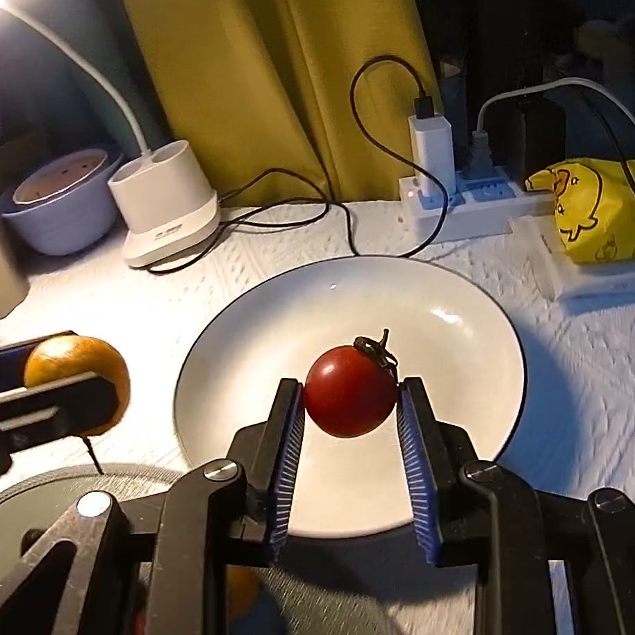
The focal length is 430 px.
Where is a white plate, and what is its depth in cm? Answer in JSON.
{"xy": [449, 333], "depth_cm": 23.6}
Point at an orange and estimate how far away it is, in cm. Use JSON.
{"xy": [67, 355], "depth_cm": 12.5}
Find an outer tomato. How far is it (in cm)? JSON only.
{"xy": [353, 380], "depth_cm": 11.4}
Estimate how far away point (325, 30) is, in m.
0.30
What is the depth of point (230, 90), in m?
0.34
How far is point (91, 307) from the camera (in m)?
0.33
